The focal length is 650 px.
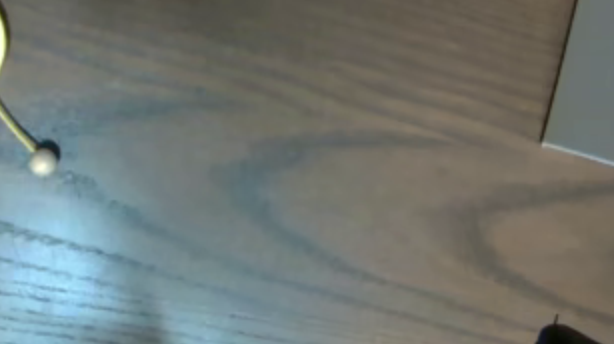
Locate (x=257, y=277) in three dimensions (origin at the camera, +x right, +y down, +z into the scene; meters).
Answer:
(-0.024, 0.049, 0.307)

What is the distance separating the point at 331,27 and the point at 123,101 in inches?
3.84

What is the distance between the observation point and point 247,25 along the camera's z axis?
280 mm

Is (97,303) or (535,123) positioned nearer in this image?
(97,303)

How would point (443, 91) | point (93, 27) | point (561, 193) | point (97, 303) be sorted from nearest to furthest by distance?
point (93, 27) → point (97, 303) → point (443, 91) → point (561, 193)

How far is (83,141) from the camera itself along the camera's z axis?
0.894 feet

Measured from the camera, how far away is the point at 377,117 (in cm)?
30.5

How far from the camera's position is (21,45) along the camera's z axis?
0.843 ft

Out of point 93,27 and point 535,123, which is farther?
point 535,123

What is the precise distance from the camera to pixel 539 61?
1.050 feet

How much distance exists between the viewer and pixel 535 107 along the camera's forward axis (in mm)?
325

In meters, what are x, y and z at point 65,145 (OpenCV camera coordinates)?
(-0.105, -0.012, 0.271)

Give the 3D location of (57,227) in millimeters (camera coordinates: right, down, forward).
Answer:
(-111, 25, 277)

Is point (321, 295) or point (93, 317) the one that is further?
point (321, 295)

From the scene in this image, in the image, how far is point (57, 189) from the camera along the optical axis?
0.27m

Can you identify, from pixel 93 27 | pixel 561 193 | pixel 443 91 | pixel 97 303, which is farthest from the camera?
pixel 561 193

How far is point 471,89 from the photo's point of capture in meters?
0.31

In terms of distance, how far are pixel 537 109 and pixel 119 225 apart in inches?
8.00

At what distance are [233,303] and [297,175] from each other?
67mm

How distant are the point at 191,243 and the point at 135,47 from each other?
0.09m

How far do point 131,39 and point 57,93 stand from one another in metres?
0.04

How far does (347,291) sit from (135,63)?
0.480ft

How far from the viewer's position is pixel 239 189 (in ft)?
0.97
